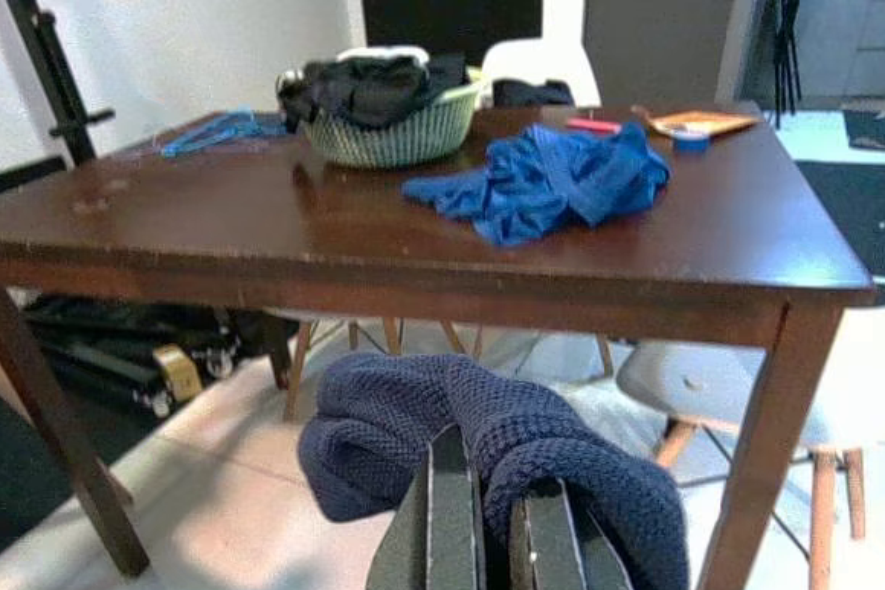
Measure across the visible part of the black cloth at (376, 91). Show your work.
Physical span ≈ 21.4 cm
Edge pixels: (278, 96), (447, 89)
Apparent span = √((447 - 278)² + (96 - 89)²) = 169 px
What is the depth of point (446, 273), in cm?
53.6
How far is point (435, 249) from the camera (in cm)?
56.7
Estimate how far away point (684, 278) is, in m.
0.478
